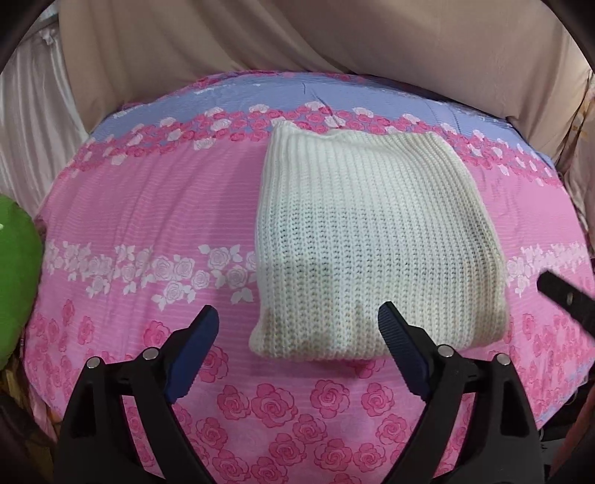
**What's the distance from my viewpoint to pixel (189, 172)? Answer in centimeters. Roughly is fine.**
roughly 27 centimeters

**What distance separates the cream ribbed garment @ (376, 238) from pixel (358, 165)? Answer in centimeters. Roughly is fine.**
roughly 7 centimeters

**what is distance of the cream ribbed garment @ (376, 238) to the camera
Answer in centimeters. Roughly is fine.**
roughly 16 centimeters

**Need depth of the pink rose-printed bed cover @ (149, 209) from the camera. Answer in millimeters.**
roughly 241 millimeters

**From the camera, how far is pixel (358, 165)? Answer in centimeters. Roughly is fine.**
roughly 19 centimeters

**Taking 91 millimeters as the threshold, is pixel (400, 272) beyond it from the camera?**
yes

